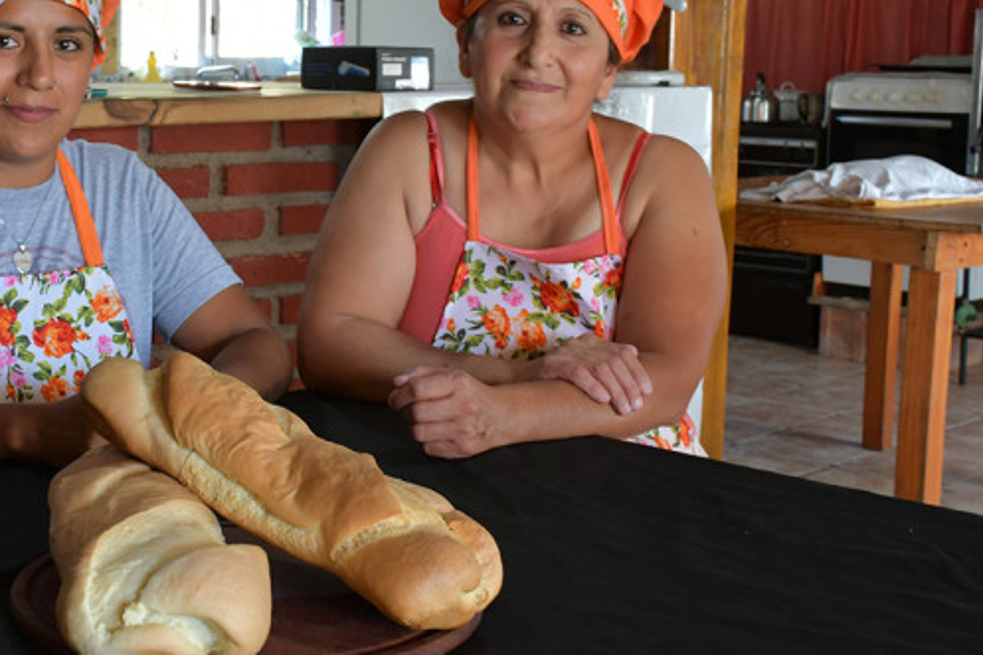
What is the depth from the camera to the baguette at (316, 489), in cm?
92.5
